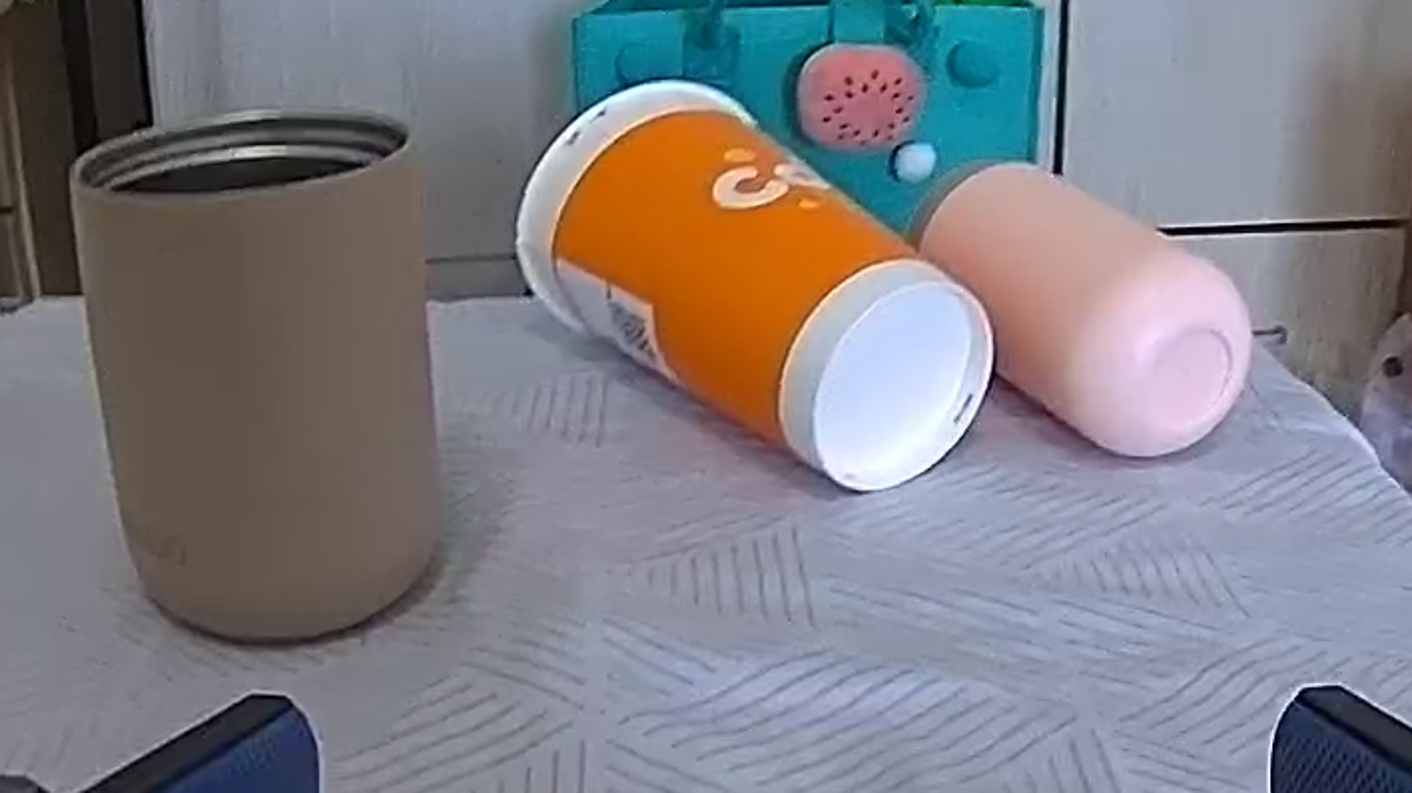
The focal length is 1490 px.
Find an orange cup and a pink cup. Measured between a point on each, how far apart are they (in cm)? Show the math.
Orange cup: pixel (752, 281), depth ≈ 38.1 cm
Pink cup: pixel (1089, 311), depth ≈ 38.7 cm
Offset across the image ≈ 8.9 cm
Depth offset = 38.7 - 38.1 = 0.6 cm
Distance = √(offset across the image² + depth offset²) = √(8.9² + 0.6²) = 8.9 cm
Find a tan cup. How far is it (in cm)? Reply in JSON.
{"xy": [258, 375], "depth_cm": 27.9}
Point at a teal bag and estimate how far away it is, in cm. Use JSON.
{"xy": [802, 58], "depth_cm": 89.2}
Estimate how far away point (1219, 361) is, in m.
0.391
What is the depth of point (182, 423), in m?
0.282
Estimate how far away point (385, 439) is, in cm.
30.2
